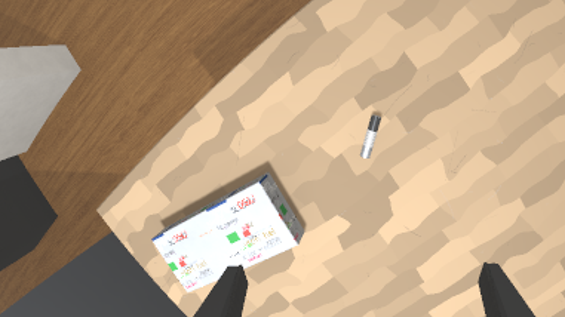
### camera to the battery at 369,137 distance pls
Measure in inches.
15.7 inches

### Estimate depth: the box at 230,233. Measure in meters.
0.437 meters

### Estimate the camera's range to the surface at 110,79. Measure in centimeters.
145.1 centimeters

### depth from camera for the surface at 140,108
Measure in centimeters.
144.6 centimeters

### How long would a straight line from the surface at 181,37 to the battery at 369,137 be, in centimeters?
110.7 centimeters

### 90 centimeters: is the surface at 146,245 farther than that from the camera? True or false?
False

